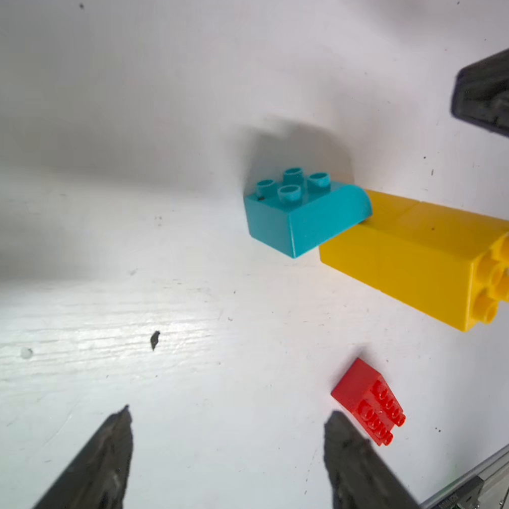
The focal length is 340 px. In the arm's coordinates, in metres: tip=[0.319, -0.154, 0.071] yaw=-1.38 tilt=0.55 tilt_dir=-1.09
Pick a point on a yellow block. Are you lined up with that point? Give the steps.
Yellow block: pixel (437, 256)
Going straight down, the gripper lands at: (154, 319)
Error right in the picture ≈ 0.092 m
Error up in the picture ≈ 0.031 m
Picture right, in the arm's axes = (cos(yaw), sin(yaw)) = (cos(-1.38), sin(-1.38)) = (0.190, -0.982)
Picture up, in the arm's axes = (-sin(yaw), cos(yaw)) = (0.982, 0.190)
Move = error right × picture right + error up × picture up = 0.092 × (0.190, -0.982) + 0.031 × (0.982, 0.190) = (0.048, -0.084) m
Target = tip + move = (0.319, -0.154) + (0.048, -0.084) = (0.367, -0.238) m
Length of the move = √(0.048² + (-0.084)²) = 0.097 m
Lined up (within 0.02 m)? 0.097 ≥ 0.02, so no
